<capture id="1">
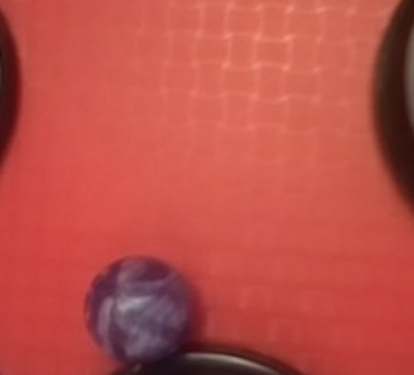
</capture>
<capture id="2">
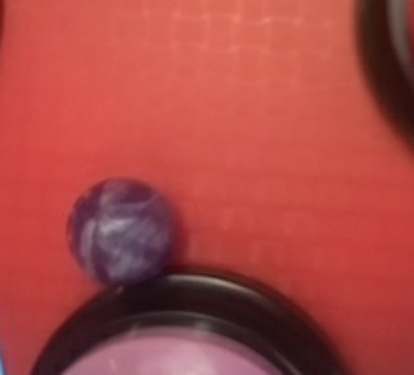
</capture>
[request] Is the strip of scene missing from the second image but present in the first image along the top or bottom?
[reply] top
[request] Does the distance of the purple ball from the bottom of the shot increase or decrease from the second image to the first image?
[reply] decrease
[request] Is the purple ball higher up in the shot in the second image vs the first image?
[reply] yes
